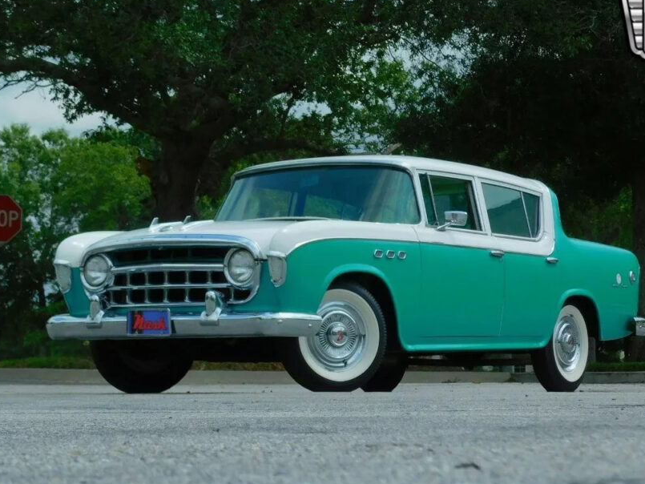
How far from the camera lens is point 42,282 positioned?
55.9 meters

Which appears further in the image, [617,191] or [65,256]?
[617,191]

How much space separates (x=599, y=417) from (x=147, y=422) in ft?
6.91

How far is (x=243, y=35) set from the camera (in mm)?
21558

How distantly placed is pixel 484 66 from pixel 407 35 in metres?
3.30

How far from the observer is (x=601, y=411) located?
22.9 feet

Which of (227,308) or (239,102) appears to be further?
(239,102)

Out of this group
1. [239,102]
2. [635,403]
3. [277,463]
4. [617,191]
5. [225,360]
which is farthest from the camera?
[617,191]

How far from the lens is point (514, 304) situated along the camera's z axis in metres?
11.2

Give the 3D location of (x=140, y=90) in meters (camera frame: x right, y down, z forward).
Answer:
(-3.16, -2.64, 23.27)

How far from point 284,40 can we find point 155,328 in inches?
484

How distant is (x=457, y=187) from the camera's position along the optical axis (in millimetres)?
11055

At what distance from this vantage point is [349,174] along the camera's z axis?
10.6 m

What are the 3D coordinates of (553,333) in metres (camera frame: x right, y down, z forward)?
(2.05, 0.81, 11.86)

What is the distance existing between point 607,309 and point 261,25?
1045 centimetres

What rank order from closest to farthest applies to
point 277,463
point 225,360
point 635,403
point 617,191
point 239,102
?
point 277,463, point 635,403, point 225,360, point 239,102, point 617,191

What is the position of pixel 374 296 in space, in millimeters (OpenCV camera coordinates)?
(390, 411, 10018)

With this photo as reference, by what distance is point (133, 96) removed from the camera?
2350cm

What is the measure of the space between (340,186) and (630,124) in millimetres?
15302

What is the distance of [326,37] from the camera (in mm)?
21885

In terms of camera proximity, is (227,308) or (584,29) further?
(584,29)

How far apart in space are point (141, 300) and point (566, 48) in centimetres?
1473

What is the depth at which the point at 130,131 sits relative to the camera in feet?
106
